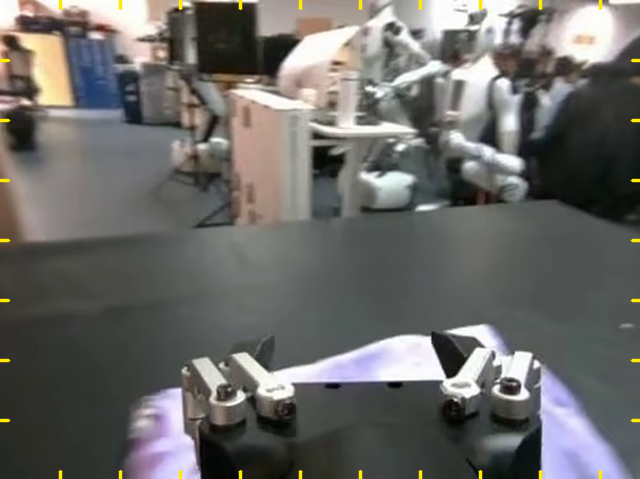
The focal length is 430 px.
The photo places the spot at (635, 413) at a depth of 32.3 cm.
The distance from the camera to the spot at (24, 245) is 57.7 cm.
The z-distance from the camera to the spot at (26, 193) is 339.8 cm.
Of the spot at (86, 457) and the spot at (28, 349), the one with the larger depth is the spot at (28, 349).
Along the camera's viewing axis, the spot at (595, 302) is 47.6 cm out.
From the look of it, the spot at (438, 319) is 44.2 cm from the camera.
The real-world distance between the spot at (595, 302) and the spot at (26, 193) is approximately 392.6 cm.
